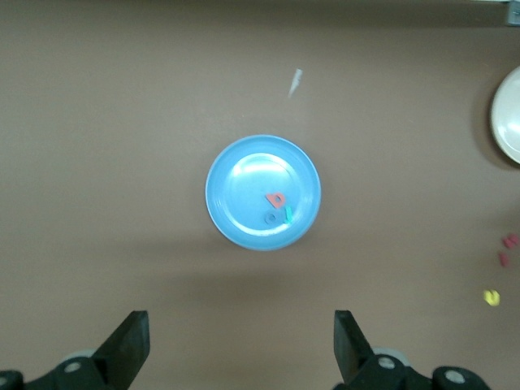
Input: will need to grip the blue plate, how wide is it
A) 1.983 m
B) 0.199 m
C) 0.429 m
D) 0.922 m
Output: B)
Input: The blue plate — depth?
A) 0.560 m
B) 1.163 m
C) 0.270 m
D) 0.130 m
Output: A)
